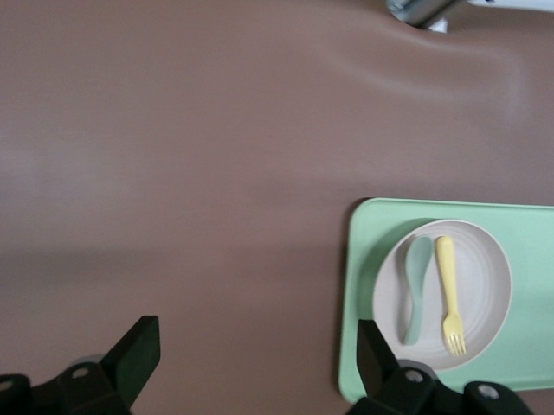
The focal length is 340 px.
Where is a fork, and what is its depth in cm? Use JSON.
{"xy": [453, 328], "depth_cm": 42.9}
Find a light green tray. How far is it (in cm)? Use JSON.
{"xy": [518, 362], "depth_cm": 48.1}
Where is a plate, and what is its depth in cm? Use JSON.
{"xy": [483, 274], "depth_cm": 43.6}
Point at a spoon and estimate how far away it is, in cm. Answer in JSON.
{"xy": [420, 250], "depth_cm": 41.1}
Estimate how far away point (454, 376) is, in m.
0.456
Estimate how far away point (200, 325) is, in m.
0.385
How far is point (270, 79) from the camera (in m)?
0.378
